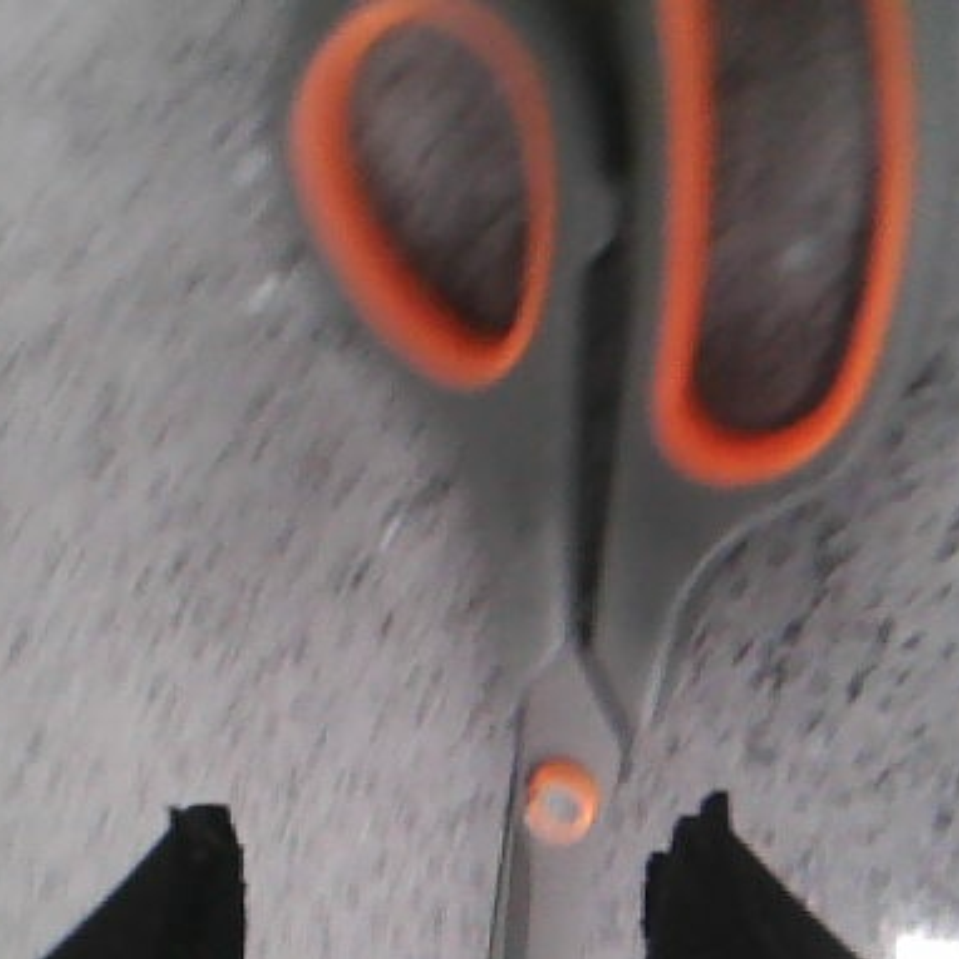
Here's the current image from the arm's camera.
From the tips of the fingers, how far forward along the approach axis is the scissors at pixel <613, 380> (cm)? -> 5.0
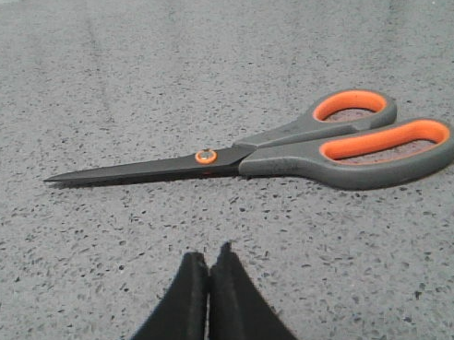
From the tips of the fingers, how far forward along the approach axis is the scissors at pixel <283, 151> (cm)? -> 10.9
